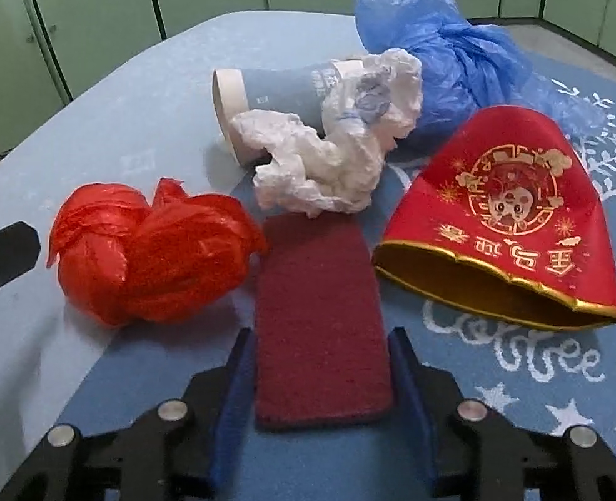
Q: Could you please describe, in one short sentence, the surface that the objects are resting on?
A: They are resting on a blue patterned surface with white lettering and stars.
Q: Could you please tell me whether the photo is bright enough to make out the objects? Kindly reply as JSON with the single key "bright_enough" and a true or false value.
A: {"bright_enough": true}
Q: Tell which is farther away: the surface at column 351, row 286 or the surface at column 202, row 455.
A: The surface at column 351, row 286.
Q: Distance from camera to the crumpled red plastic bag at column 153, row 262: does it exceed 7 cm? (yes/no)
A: Yes.
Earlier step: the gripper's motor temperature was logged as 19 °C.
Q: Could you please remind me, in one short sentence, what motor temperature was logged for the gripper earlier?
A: The gripper's motor temperature was logged as 19 °C.
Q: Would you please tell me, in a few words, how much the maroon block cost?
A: Sorry, the photo can't show that.
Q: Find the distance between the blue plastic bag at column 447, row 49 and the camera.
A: 15.9 cm.
